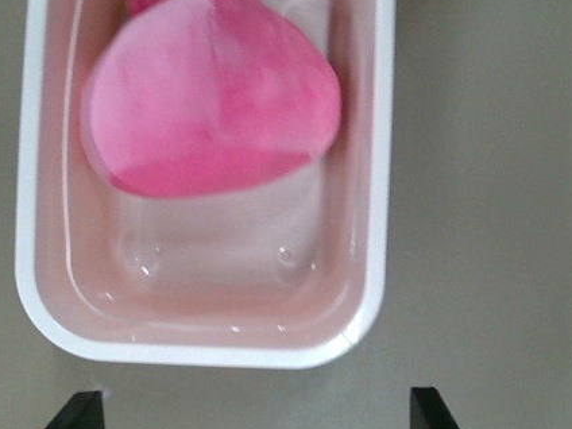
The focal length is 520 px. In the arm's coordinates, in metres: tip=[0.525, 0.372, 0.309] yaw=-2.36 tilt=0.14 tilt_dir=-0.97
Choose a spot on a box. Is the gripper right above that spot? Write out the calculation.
Box: pixel (38, 154)
Going straight down, the gripper lands at: (268, 283)
Offset right in the picture ≈ -0.147 m
Offset up in the picture ≈ 0.101 m
Picture right, in the arm's axes = (cos(yaw), sin(yaw)) = (cos(-2.36), sin(-2.36)) = (-0.710, -0.704)
Picture up, in the arm's axes = (-sin(yaw), cos(yaw)) = (0.704, -0.710)
Move = offset right · picture right + offset up · picture up = -0.147 · (-0.710, -0.704) + 0.101 · (0.704, -0.710) = (0.175, 0.032) m
Goal = tip + move = (0.525, 0.372) + (0.175, 0.032) = (0.700, 0.404) m
Distance to move = √(0.175² + 0.032²) = 0.178 m
Lined up (within 0.02 m)? 0.178 ≥ 0.02, so no
